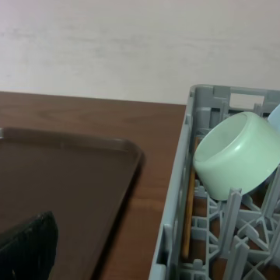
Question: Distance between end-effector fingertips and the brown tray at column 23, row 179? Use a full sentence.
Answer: The brown tray at column 23, row 179 sits 13.4in from the gripper's fingertips.

